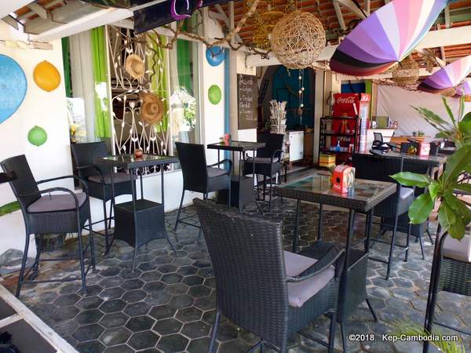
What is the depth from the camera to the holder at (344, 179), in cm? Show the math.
Edge pixels: (342, 164), (342, 193)
Physical size across the view ≈ 18.0 cm
Size in the image = 193 − 164 = 29 px
Focal length ≈ 330 px
Depth = focal length × physical size ÷ size in the image = 330 × 18.0 ÷ 29 = 204.8 cm
